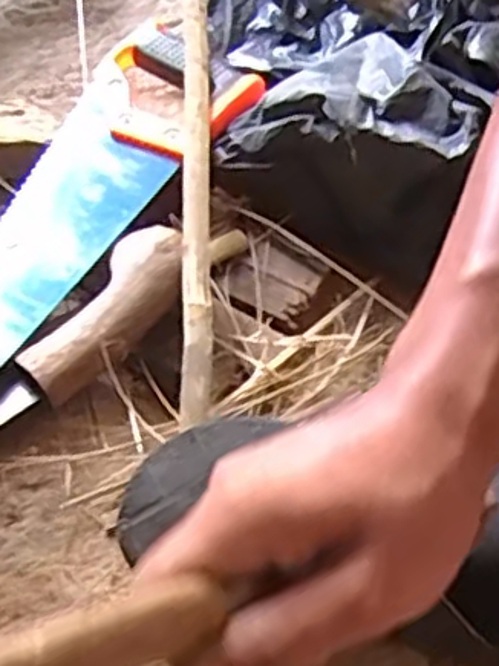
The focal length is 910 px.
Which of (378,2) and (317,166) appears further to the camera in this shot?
(378,2)

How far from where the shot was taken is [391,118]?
0.552 meters

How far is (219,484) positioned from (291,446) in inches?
1.14

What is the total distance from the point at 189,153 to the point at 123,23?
0.269 m

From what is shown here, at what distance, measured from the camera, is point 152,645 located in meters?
0.284

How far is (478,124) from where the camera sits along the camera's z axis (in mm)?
544

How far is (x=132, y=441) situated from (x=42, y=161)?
218mm

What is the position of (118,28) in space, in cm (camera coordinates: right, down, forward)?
(-11.8, -27.5, 79.4)

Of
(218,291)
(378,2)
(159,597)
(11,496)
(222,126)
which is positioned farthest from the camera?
(378,2)

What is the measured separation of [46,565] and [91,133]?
0.303 m

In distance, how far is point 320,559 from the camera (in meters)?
0.297

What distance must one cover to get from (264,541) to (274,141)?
34.6 cm

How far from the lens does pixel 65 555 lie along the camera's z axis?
459 millimetres

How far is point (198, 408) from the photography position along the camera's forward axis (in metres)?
0.492

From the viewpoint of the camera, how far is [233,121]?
62.2cm

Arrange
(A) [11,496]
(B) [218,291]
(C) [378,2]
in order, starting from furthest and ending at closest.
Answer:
1. (C) [378,2]
2. (B) [218,291]
3. (A) [11,496]

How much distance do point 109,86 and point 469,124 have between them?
10.34 inches

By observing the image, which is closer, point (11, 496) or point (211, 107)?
point (11, 496)

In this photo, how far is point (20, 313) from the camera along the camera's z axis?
0.528 m

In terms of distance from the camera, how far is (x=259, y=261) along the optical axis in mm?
596

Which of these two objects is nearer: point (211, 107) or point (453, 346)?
point (453, 346)

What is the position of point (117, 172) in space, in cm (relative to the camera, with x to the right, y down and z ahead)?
(-8.8, -10.7, 59.8)

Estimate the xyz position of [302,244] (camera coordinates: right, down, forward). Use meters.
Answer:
(0.035, -0.059, 0.608)
